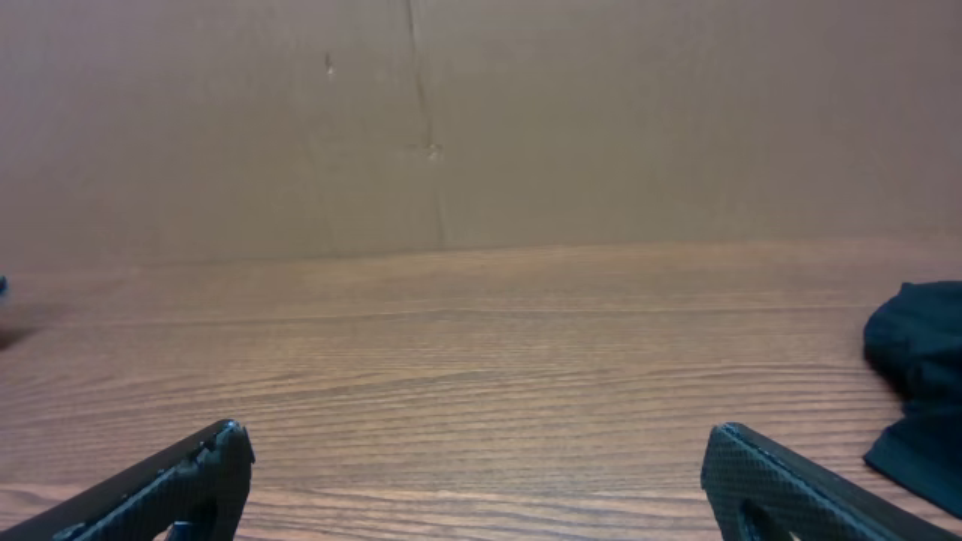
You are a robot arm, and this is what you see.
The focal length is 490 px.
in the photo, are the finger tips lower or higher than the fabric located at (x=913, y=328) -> lower
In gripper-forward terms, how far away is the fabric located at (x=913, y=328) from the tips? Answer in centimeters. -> around 24.0 centimeters
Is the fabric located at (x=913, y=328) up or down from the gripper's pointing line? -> down
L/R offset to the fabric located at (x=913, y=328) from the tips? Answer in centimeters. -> right by 32.4 centimeters
